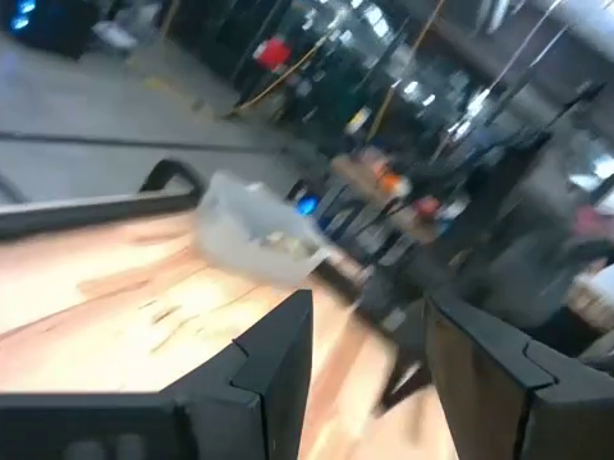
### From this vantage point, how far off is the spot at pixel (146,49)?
476 cm

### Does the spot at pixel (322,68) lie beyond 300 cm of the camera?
yes

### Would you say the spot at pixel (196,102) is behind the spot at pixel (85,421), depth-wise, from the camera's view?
yes

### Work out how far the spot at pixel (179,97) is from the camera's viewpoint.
436 cm

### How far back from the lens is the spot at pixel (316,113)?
477 cm

